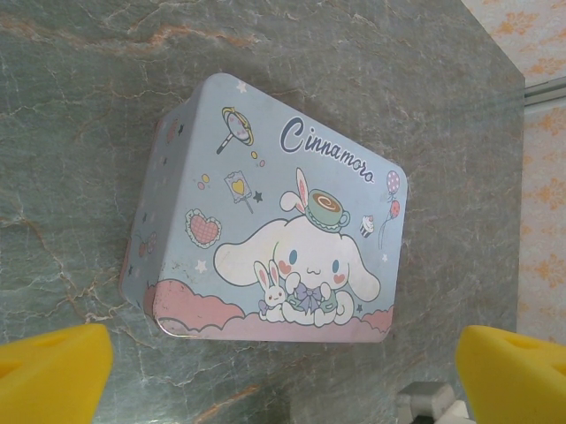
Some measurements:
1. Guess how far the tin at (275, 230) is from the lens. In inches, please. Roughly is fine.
7 inches.
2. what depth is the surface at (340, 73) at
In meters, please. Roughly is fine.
0.34 meters.
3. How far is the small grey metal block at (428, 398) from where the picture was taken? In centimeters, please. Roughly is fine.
19 centimeters.
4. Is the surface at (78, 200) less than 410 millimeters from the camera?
Yep.
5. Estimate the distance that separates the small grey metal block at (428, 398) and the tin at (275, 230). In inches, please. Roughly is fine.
5 inches.
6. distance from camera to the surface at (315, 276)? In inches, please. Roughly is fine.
8 inches.
